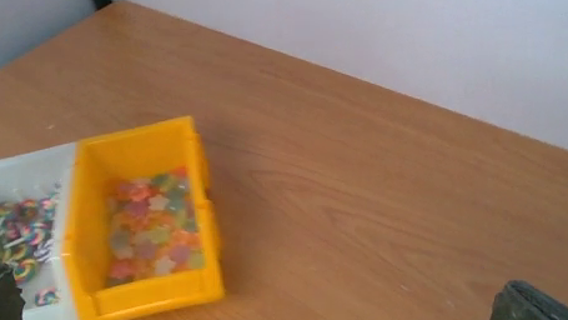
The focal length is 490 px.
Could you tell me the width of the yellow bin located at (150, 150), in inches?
approximately 4.9 in
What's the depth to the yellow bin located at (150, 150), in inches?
approximately 19.9 in
